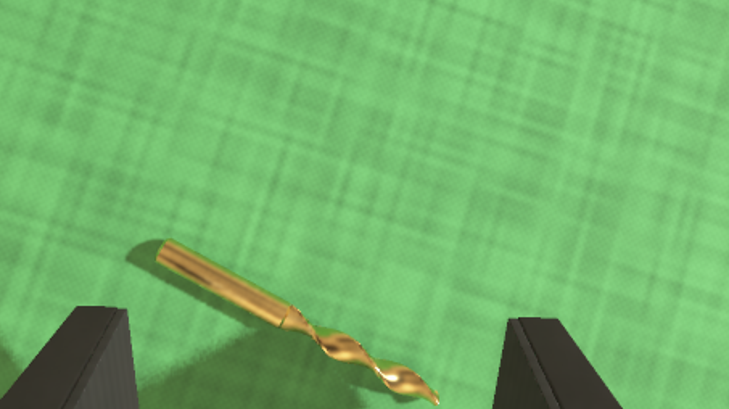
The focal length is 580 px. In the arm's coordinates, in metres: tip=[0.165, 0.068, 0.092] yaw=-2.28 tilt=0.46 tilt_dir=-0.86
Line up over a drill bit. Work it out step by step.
Drill bit: at (287, 318)
Going straight down, the gripper lands at: (311, 338)
Gap right in the image ≈ -0.005 m
Gap up in the image ≈ 0.004 m
Image right, in the arm's axes = (cos(yaw), sin(yaw)) = (cos(-2.28), sin(-2.28)) = (-0.651, -0.759)
Image up, in the arm's axes = (-sin(yaw), cos(yaw)) = (0.759, -0.651)
Move = gap right · image right + gap up · image up = -0.005 · (-0.651, -0.759) + 0.004 · (0.759, -0.651) = (0.006, 0.001) m
Goal = tip + move = (0.165, 0.068) + (0.006, 0.001) = (0.171, 0.069) m
Distance to move = √(0.006² + 0.001²) = 0.006 m
Lined up to begin with (within 0.02 m)? 0.006 < 0.02, so yes
